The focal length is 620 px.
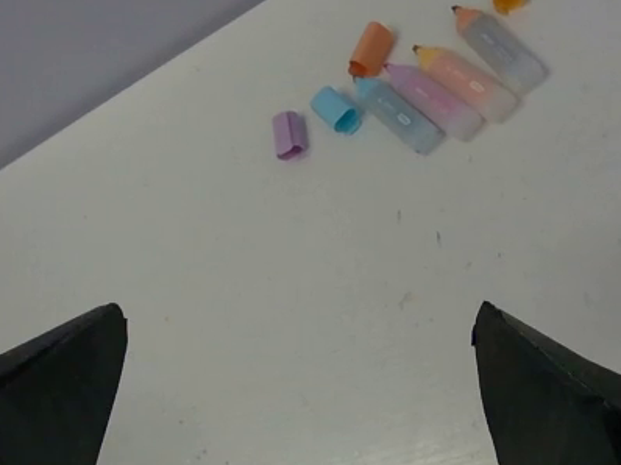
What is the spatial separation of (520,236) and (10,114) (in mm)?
583

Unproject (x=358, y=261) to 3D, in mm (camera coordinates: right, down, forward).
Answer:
(34, 21, 437)

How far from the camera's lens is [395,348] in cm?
39.6

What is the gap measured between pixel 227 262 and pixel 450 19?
0.858 feet

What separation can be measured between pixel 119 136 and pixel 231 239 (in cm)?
22.4

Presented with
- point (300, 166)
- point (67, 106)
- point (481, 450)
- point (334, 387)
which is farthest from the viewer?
point (67, 106)

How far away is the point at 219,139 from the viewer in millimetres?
566

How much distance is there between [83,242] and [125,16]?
0.749 ft

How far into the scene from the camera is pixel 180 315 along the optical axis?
1.656 feet

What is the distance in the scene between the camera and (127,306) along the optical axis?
54.1 cm

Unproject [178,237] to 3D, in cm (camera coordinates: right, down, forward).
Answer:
(-11.6, 0.5, 54.3)

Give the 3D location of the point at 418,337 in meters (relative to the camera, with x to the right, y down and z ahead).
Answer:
(0.069, 0.067, 0.390)

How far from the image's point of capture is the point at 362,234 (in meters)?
0.444

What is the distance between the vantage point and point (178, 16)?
0.625 m

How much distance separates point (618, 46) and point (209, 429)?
38.5 centimetres

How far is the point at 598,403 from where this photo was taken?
8.6 cm

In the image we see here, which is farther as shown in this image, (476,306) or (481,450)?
(476,306)

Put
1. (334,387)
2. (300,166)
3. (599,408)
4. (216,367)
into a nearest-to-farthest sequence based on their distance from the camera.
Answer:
1. (599,408)
2. (334,387)
3. (216,367)
4. (300,166)

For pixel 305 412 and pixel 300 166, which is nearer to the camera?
pixel 305 412

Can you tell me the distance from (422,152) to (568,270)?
13.7 centimetres

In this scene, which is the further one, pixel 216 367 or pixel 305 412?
pixel 216 367

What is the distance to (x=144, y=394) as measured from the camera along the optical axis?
49.2 cm

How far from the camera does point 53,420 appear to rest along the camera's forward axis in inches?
4.45
